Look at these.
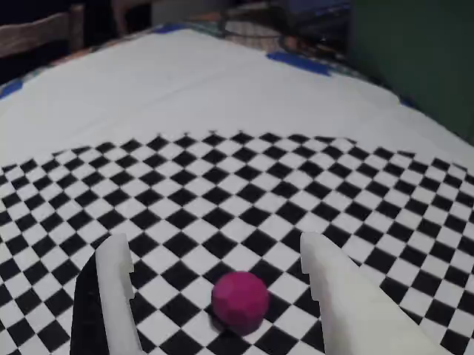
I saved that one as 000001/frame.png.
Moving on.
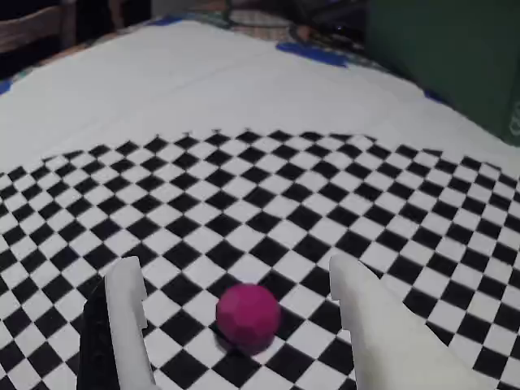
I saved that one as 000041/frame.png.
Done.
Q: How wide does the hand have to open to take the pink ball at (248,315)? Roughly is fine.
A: Around 3 centimetres, I'd say.
